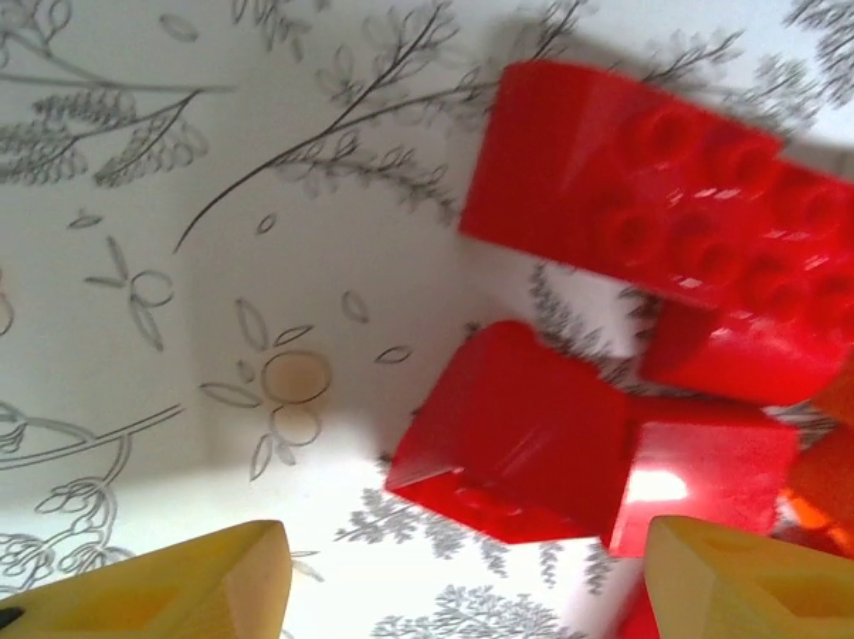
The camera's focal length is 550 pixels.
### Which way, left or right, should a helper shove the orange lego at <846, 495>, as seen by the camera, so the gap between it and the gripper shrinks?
left

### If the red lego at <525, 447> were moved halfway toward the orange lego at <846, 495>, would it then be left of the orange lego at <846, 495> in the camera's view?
yes

